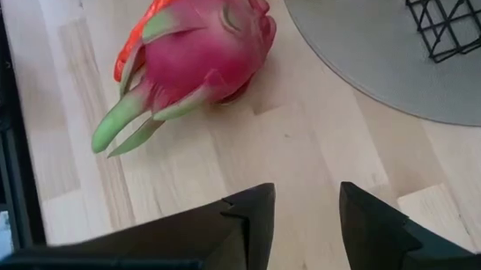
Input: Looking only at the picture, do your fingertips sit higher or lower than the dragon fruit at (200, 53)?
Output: lower
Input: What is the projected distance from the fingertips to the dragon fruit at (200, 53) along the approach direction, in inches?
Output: 4.4in
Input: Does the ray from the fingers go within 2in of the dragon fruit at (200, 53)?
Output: nope
